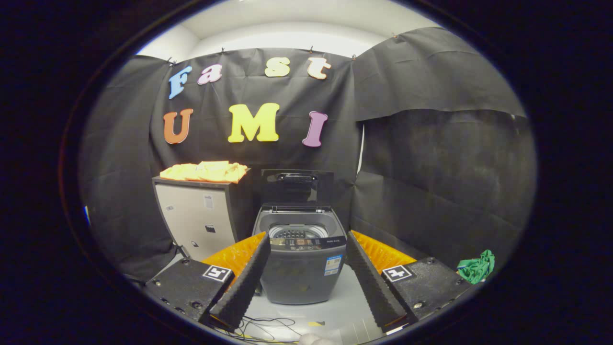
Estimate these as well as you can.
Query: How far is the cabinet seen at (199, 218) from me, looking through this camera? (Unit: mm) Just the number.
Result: 489
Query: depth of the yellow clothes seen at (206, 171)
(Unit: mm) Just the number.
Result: 521
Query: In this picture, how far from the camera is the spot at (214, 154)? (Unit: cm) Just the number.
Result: 95.1
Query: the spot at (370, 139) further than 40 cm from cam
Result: Yes.
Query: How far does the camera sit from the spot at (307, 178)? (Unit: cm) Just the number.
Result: 73.1
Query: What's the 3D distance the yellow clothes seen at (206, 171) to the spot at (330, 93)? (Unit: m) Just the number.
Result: 1.027
